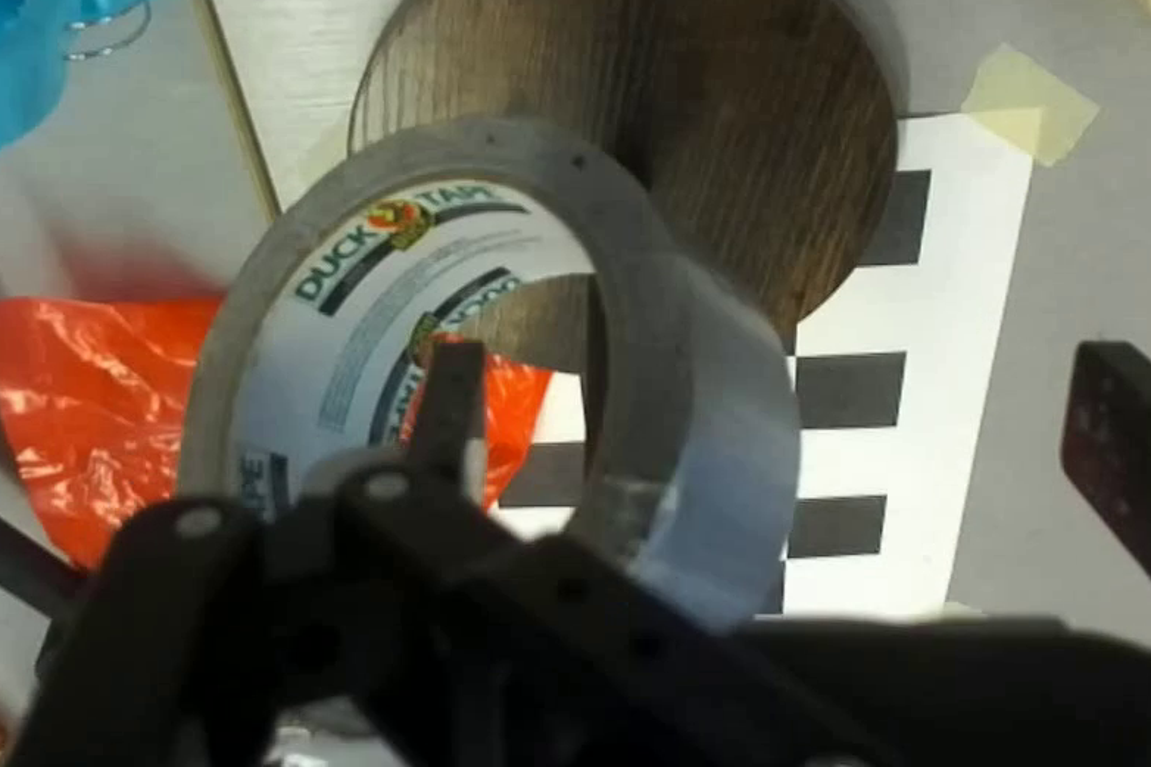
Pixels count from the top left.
Q: Work out how far the cream tape located at x=1032, y=109 is from the camera's viewpoint. Report lengths in cm. Answer in a sentence.
A: The camera is 33.5 centimetres from the cream tape located at x=1032, y=109.
Q: how wide would u say the cream tape located at x=1032, y=109 is
Report lengths in cm. Tell me briefly.
A: Just about 2.4 centimetres.
